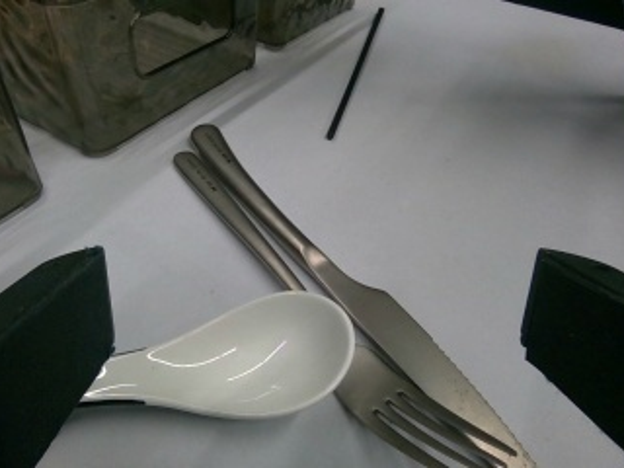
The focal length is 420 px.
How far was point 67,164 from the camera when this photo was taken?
20.7cm

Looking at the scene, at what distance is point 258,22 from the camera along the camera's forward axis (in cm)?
31.9

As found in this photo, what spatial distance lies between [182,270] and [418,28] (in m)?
0.34

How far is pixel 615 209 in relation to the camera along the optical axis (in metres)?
0.25

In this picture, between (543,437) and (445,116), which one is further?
(445,116)

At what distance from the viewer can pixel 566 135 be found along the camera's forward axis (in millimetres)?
303

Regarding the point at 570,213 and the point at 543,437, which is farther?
the point at 570,213

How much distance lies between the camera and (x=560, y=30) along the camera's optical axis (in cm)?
44.8

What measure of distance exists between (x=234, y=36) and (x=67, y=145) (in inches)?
4.91

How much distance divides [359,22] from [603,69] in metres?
0.22

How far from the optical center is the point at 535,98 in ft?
1.10

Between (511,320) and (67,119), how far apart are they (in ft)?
0.75

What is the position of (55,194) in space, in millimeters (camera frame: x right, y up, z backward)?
(-122, 19, -192)

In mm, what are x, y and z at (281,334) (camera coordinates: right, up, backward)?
(-11, -35, -147)

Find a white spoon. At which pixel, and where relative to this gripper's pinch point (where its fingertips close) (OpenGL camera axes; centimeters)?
(242,355), offset (-2.4, -3.4, -2.9)

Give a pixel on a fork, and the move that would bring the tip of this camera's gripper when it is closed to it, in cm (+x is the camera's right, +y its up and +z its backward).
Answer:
(396, 410), offset (2.8, -5.2, -3.1)

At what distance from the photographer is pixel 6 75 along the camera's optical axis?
20.3 cm

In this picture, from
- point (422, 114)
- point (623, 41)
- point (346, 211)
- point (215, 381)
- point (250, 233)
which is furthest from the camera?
point (623, 41)

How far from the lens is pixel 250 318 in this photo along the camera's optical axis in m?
0.15
